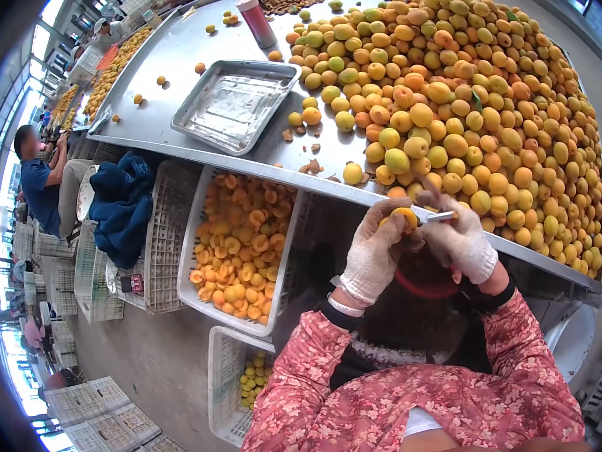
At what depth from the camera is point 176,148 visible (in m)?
0.518

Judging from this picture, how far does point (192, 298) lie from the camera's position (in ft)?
2.148

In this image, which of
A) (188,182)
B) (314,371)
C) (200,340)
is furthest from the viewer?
(200,340)

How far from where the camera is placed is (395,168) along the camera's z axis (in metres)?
0.363

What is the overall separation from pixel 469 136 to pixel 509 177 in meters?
0.120

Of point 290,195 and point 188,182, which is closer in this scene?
point 290,195

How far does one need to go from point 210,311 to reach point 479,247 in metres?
0.669

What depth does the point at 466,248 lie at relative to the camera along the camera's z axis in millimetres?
221

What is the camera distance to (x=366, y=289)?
287 millimetres

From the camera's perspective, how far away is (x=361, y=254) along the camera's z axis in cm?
28.4

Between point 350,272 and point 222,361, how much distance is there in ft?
2.003

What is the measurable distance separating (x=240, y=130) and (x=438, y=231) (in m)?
0.471

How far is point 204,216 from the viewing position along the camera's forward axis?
701mm

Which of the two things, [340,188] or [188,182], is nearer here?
[340,188]

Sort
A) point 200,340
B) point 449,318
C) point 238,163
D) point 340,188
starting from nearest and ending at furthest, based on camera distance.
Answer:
point 340,188
point 238,163
point 449,318
point 200,340

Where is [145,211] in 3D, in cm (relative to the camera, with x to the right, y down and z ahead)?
(-47.9, -4.3, 59.0)

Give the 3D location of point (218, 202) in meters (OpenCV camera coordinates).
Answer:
(-0.273, -0.075, 0.723)

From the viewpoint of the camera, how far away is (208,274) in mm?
651

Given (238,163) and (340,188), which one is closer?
(340,188)

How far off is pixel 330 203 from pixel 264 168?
49.6 centimetres

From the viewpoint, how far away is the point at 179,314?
943mm

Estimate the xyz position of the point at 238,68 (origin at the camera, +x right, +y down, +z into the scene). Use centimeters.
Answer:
(-19.1, -44.5, 53.0)

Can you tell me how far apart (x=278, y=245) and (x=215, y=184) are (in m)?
0.314
